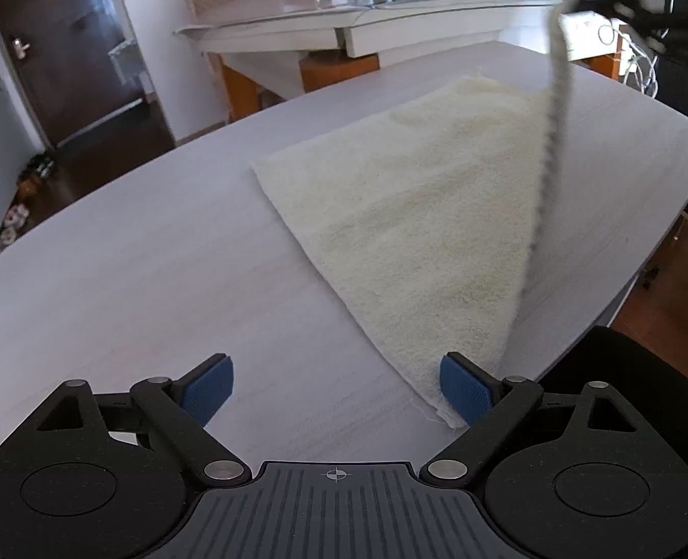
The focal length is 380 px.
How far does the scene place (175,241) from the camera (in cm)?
25.6

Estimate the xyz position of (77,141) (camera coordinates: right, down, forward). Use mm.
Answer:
(-2204, -1128, 2423)

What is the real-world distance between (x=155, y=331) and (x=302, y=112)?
0.280m

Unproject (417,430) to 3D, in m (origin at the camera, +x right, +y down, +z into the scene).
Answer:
(0.031, 0.063, 0.147)

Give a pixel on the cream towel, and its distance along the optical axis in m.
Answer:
(416, 216), 0.234 m

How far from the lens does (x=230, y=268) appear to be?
0.751 feet

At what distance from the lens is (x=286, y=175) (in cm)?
29.0

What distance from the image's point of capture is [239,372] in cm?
17.8

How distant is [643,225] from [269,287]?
0.824 ft

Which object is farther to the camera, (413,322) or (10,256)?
(10,256)

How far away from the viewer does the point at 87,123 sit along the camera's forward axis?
8.183ft

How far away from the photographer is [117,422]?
0.079 meters

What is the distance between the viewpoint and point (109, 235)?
0.280 meters

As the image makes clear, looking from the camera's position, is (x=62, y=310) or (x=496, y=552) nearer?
(x=496, y=552)

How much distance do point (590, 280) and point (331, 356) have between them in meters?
0.147

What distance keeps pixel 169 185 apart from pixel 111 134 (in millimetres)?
2701

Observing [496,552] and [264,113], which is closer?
[496,552]

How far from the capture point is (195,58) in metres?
1.489

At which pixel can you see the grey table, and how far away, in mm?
[131, 257], 253 mm
